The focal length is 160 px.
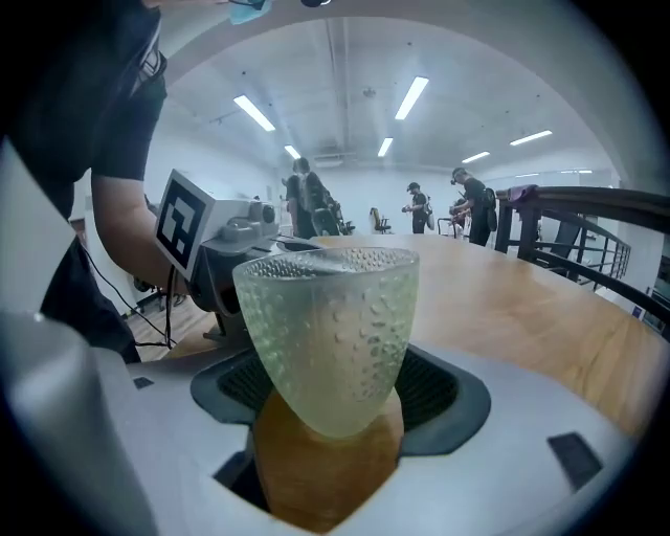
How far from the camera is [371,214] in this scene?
5.63 metres

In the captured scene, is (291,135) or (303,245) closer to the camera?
(303,245)

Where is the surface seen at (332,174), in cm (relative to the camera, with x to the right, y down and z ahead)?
(-14.7, -340.5, 542.4)

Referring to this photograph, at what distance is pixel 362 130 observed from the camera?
357.7 centimetres

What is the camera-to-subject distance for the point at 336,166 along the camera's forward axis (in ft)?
17.42

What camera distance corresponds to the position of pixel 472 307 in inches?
7.69

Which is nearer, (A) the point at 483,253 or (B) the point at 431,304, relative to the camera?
(B) the point at 431,304

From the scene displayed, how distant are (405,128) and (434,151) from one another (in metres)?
1.81

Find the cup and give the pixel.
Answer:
[329,335]

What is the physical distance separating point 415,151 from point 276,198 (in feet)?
18.14

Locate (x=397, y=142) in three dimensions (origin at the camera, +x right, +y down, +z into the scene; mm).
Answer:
(1918, -3854, 4050)

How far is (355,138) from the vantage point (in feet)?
13.18

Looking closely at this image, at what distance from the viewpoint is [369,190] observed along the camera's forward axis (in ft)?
17.62

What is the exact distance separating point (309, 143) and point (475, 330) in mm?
5748

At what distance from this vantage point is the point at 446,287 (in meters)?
0.27

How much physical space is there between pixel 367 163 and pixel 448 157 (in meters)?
2.95

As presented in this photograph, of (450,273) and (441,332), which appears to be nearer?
(441,332)

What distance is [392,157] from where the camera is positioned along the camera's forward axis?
4.78m
